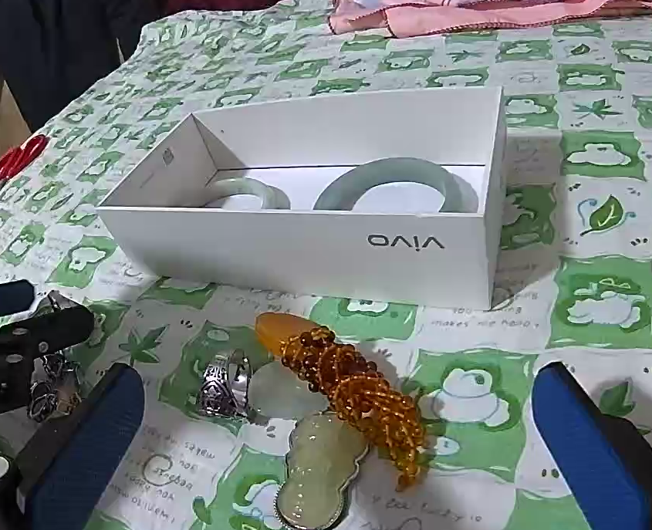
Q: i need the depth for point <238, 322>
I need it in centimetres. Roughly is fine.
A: 20 centimetres.
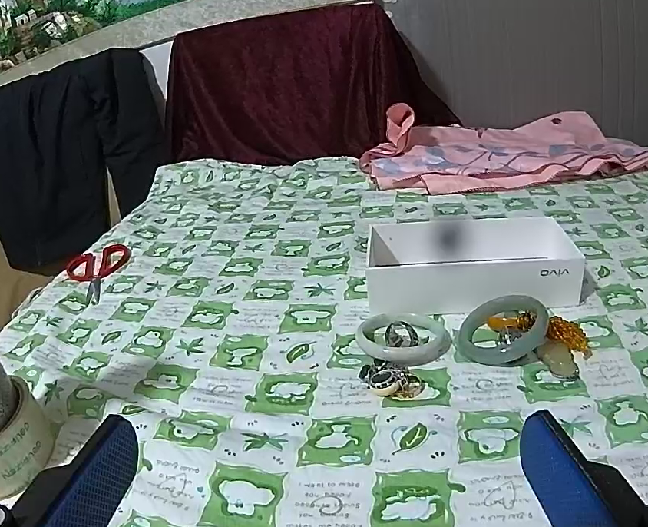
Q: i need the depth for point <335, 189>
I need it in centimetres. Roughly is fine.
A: 70 centimetres.
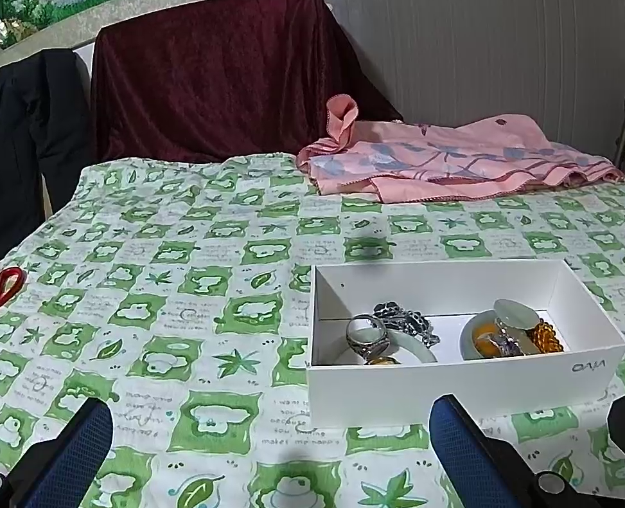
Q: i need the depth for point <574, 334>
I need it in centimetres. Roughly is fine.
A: 22 centimetres.
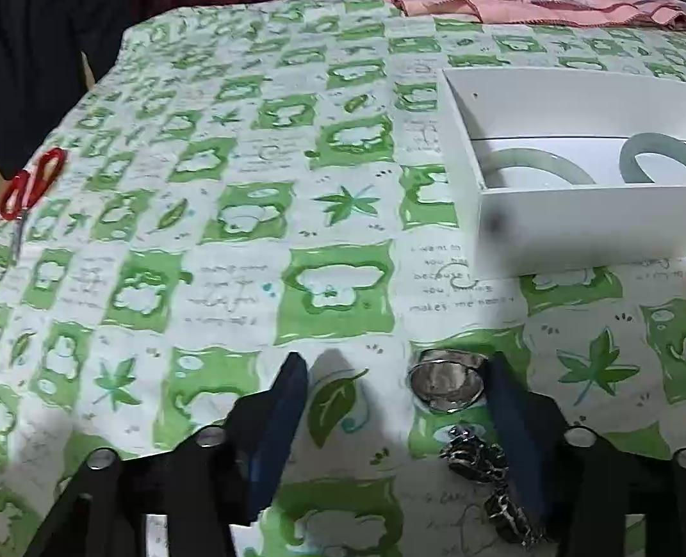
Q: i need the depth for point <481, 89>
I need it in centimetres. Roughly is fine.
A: 17 centimetres.
